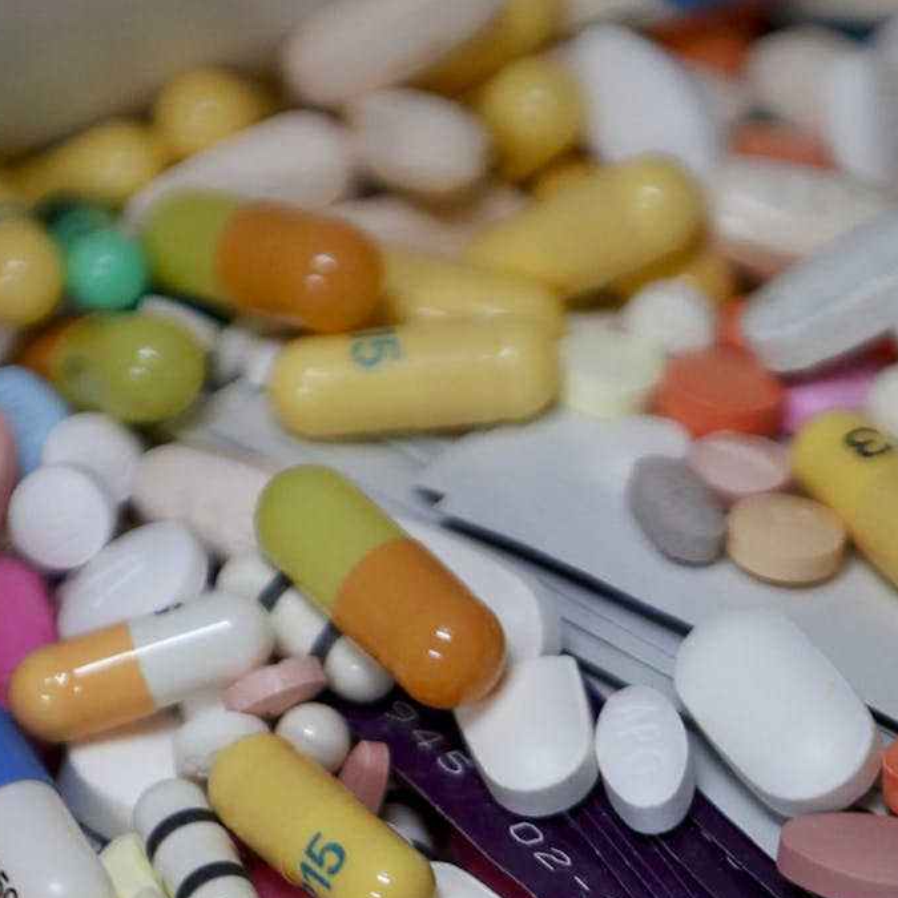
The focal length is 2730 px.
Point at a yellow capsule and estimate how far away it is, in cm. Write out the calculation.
Position in the image: (415, 378)
Edge pixels: (268, 394), (556, 363)
Apparent size = √((556 − 268)² + (394 − 363)²) = 290 px
Real size ≈ 2.3 cm
Distance from the camera = focal length × real size / apparent size = 2730 × 2.3 / 290 = 21.7 cm
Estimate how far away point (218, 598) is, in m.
0.205
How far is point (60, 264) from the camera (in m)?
0.225
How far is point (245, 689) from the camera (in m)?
0.201
